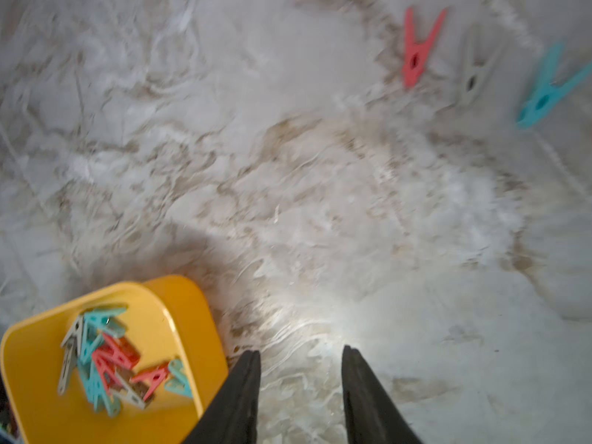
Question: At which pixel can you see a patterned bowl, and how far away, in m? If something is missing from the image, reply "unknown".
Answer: unknown

